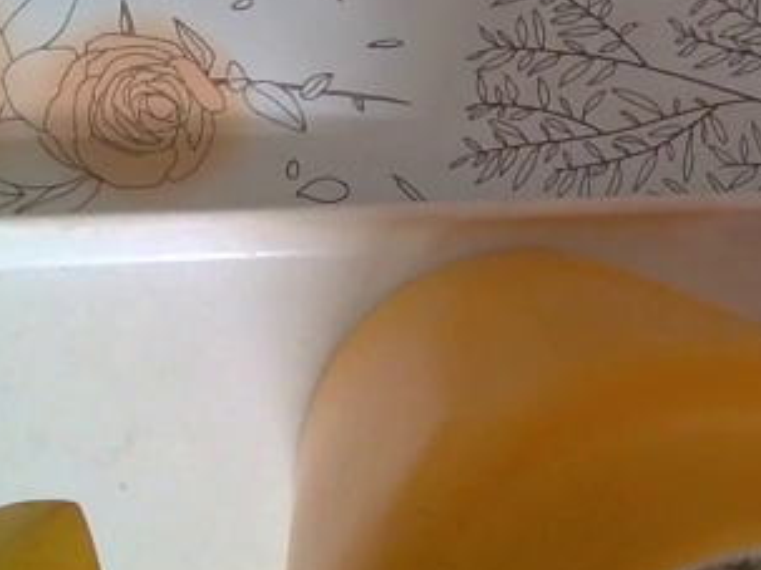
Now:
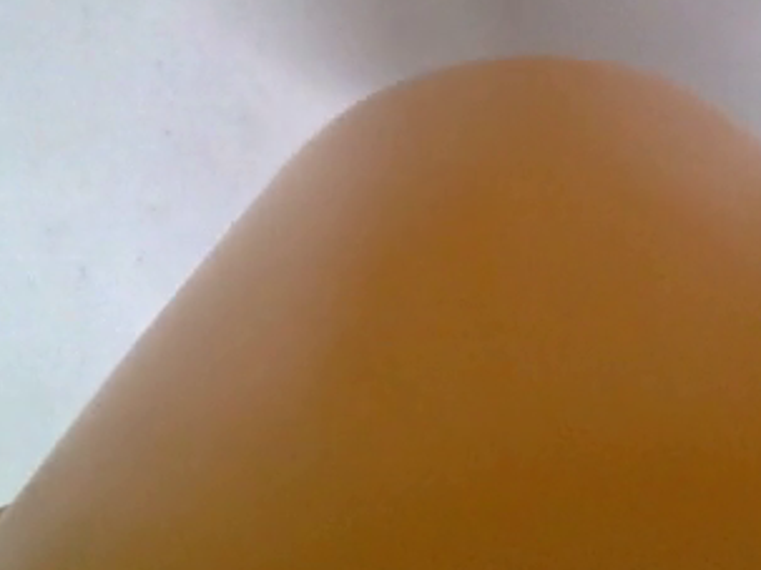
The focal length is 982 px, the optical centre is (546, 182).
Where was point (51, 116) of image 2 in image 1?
out of view
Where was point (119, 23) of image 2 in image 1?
out of view
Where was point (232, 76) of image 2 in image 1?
out of view
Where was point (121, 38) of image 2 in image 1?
out of view
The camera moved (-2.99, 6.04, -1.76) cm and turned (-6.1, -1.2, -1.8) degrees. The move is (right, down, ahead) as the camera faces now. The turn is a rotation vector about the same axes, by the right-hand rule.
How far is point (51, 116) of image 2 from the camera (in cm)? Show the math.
In image 1: out of view, so can't triangulate
Depth by eye ~ 18.0 cm
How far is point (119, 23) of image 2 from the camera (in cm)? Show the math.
In image 1: out of view, so can't triangulate
Depth by eye ~ 17.9 cm
